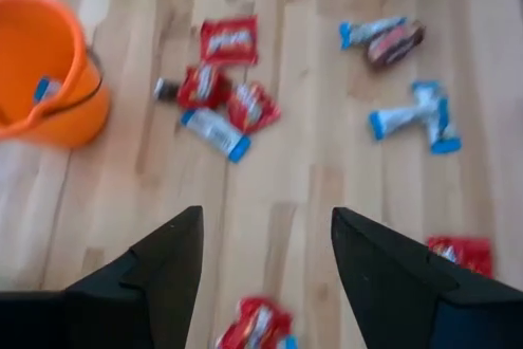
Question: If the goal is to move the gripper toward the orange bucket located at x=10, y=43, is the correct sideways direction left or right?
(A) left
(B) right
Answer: A

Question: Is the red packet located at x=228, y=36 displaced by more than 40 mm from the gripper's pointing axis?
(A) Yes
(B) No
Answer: A

